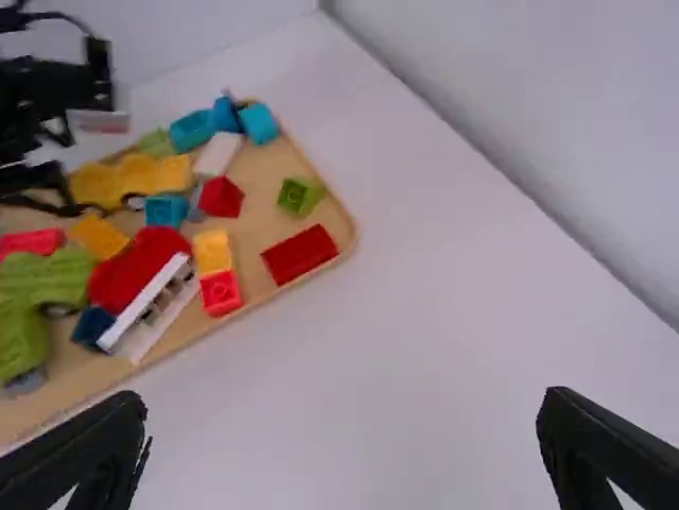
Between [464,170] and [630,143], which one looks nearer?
[630,143]

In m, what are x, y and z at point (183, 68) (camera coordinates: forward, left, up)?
(0.587, 0.225, 0.272)

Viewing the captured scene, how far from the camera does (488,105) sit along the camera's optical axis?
45.0 cm

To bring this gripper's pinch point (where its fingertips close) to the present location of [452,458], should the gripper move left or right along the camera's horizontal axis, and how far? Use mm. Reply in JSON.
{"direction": "right", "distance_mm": 82}

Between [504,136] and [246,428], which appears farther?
[504,136]

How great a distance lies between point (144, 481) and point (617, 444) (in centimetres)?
34.5

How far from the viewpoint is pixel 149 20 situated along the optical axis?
53.0 cm

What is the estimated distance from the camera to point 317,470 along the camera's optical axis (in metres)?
0.31

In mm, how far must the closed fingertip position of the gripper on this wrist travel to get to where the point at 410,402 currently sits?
254

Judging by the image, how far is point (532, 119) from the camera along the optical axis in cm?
40.5

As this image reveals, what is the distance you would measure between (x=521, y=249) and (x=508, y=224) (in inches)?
1.16

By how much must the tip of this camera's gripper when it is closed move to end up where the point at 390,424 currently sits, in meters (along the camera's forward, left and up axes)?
(0.228, -0.038, -0.093)

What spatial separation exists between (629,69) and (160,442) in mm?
457

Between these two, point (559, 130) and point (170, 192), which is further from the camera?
point (170, 192)

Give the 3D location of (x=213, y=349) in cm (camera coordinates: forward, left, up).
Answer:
(36.6, 11.2, -7.8)

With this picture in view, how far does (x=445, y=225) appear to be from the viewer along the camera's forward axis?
0.41m

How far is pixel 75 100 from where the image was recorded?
1.125 feet

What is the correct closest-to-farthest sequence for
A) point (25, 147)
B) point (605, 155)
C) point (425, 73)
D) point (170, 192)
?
point (25, 147) → point (605, 155) → point (170, 192) → point (425, 73)

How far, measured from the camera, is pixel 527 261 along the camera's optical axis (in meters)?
0.39

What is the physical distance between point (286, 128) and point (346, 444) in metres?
0.36

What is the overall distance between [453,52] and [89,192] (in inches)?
16.75

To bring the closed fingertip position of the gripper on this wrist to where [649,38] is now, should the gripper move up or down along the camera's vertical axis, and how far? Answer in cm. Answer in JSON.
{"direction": "up", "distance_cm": 18.6}

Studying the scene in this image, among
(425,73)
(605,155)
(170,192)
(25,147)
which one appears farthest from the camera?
(425,73)

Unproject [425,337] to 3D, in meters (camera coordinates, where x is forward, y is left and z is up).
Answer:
(0.356, -0.073, -0.066)

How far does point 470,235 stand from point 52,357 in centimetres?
40.3

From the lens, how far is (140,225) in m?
0.44

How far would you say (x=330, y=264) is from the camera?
1.282 feet
